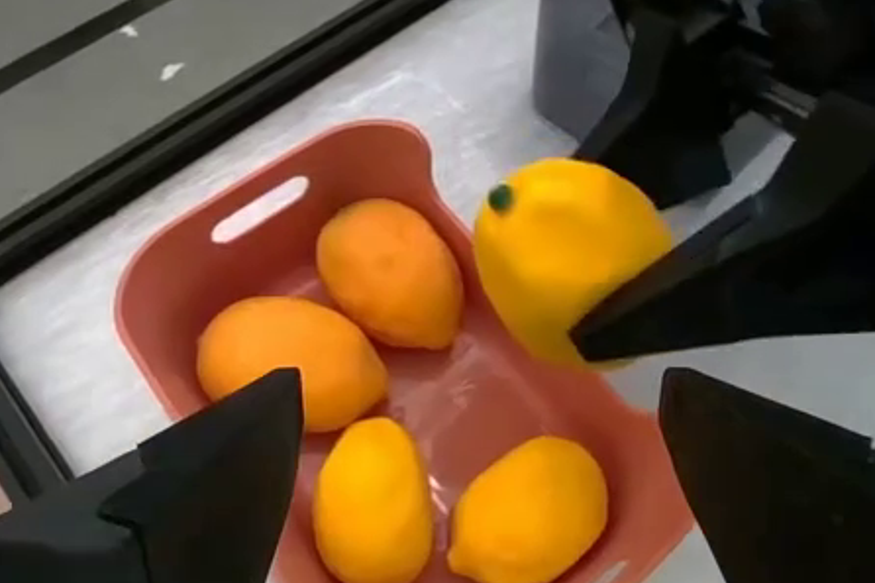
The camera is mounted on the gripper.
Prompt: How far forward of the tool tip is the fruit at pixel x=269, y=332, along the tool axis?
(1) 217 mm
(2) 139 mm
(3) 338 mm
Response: (2)

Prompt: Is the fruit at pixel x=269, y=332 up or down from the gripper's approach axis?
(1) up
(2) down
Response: (2)

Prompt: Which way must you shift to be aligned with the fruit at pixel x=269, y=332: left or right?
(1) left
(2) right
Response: (1)

